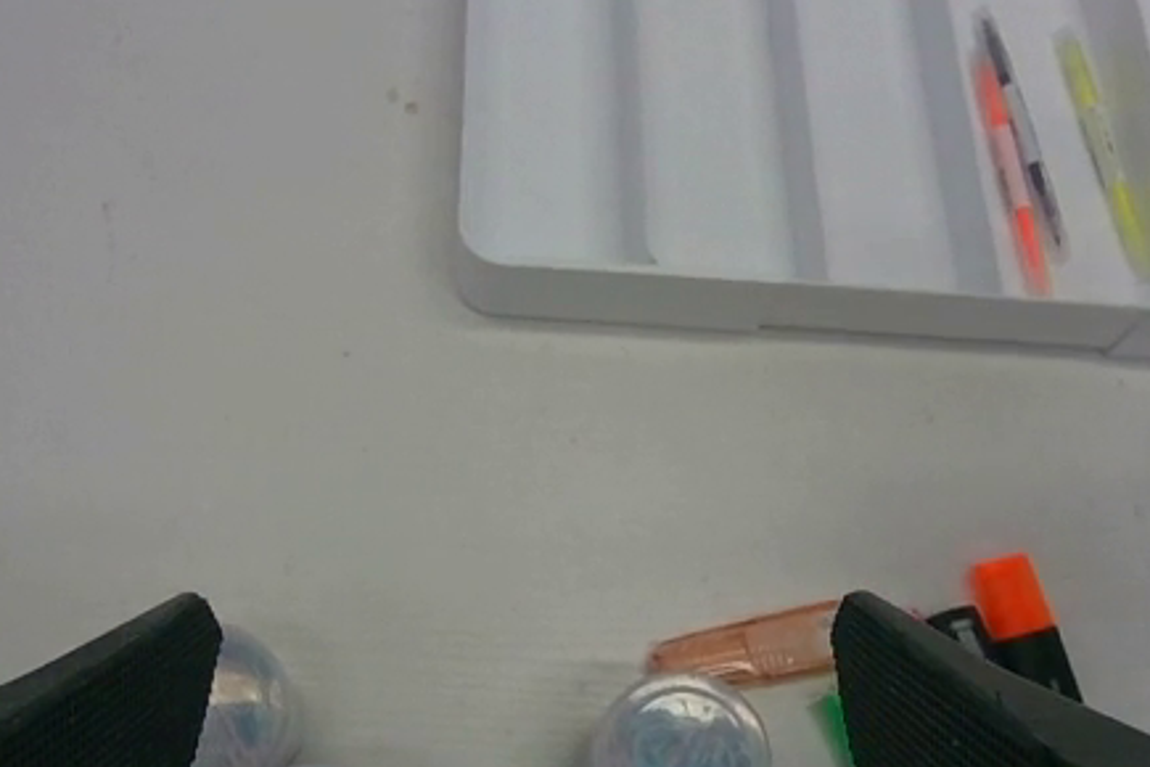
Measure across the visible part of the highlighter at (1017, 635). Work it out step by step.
Real size ≈ 2.5 cm
Endpoints: (992, 645), (1052, 623)
Size in the image = √((1052 − 992)² + (645 − 623)²) = 64 px
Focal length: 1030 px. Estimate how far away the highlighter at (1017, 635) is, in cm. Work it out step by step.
Distance = focal length × real size ÷ size in the image = 1030 × 2.5 ÷ 64 = 40.2 cm
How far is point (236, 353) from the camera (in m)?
0.424
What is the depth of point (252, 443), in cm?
41.1
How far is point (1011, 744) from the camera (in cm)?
9.4
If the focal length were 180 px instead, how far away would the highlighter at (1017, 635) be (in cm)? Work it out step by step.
Distance = focal length × real size ÷ size in the image = 180 × 2.5 ÷ 64 = 7.0 cm
